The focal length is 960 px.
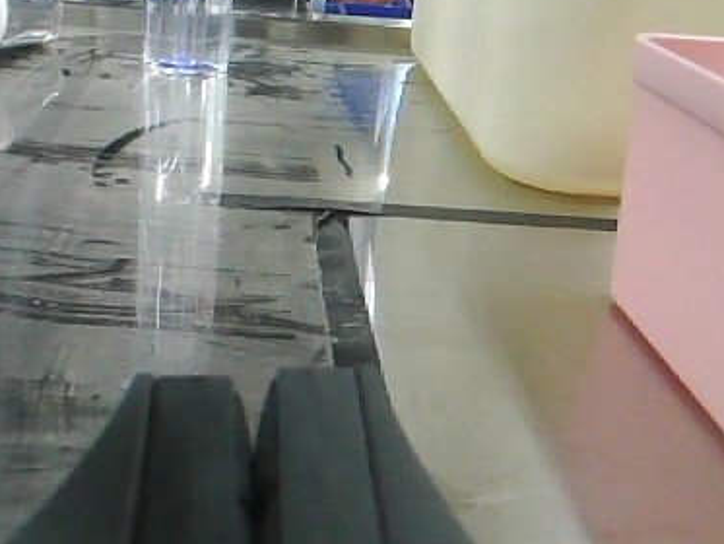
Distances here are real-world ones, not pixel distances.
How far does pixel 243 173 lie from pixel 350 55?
303mm

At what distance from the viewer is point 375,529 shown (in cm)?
8.3

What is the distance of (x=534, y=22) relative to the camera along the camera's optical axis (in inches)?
17.81

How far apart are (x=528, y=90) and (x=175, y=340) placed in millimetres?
234

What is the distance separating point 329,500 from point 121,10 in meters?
0.730

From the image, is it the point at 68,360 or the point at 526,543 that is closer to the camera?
the point at 526,543

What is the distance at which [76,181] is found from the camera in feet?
1.420

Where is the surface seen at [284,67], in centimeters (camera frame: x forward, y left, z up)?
(68.8, 5.5, 14.9)

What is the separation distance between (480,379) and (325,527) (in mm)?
243

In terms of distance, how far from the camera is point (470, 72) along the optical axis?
1.765 feet

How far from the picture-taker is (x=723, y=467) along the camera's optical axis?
0.298 meters

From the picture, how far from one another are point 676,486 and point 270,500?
223mm

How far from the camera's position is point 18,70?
1.953 ft

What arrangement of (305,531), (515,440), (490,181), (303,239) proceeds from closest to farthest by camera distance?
(305,531)
(515,440)
(303,239)
(490,181)

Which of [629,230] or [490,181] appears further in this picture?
[490,181]

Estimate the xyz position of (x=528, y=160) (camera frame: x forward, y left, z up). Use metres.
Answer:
(0.483, -0.082, 0.056)

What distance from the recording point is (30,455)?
0.826 ft

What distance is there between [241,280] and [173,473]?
0.276 metres

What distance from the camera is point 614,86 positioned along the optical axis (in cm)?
45.4

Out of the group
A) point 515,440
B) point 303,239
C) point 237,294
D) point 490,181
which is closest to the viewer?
point 515,440

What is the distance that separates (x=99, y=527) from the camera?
0.263ft

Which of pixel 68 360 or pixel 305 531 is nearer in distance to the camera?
pixel 305 531

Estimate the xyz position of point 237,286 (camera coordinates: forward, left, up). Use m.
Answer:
(0.358, 0.046, -0.006)
